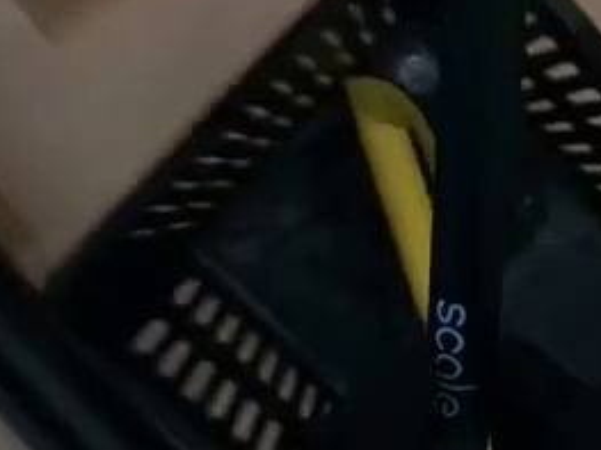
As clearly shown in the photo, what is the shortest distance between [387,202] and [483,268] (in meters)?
0.088

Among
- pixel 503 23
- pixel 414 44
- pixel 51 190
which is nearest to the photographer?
pixel 503 23

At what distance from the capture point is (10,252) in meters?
0.206

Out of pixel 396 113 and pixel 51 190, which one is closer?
pixel 396 113

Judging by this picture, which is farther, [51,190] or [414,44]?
[51,190]

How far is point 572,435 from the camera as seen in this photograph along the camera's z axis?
0.069 metres

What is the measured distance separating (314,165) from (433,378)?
0.353 feet

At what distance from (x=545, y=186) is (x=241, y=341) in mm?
89

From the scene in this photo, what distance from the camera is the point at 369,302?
199mm

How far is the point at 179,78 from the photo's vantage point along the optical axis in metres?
0.195

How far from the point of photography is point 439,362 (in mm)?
94

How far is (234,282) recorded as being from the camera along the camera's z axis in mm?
199

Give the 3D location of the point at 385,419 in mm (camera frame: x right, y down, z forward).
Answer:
(9, 20, 76)

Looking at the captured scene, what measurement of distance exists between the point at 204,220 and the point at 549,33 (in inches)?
3.70

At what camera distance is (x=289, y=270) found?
0.198 m

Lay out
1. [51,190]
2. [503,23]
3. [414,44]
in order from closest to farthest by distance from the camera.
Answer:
[503,23] → [414,44] → [51,190]

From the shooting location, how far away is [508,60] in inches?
3.39

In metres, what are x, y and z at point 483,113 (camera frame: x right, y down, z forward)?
(0.022, -0.013, 0.087)

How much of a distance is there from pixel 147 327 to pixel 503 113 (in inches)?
4.43

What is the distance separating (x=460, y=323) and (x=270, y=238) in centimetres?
10.8

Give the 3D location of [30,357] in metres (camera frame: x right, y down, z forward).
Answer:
(-0.065, 0.032, 0.189)

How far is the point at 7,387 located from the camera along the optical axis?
0.620 ft
